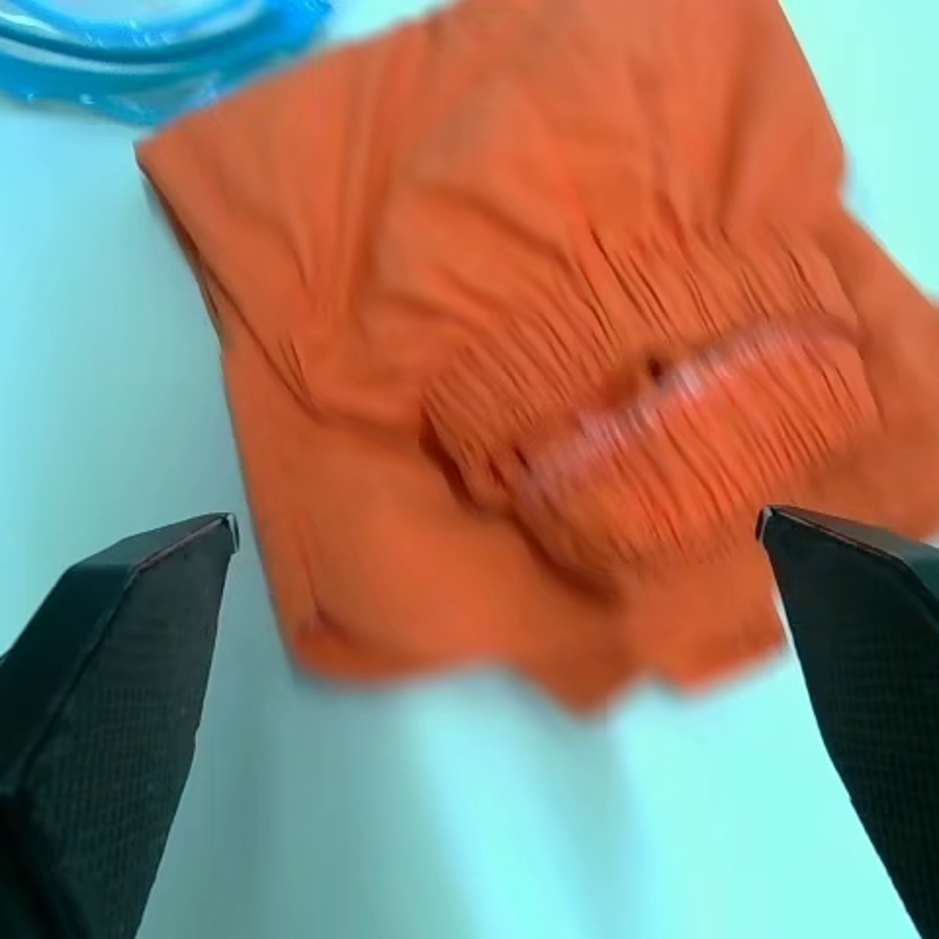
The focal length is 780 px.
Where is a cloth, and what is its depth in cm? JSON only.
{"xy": [556, 312], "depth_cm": 17.5}
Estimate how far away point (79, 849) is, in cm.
6.1
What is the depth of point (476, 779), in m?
0.179
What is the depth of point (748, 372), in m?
0.175
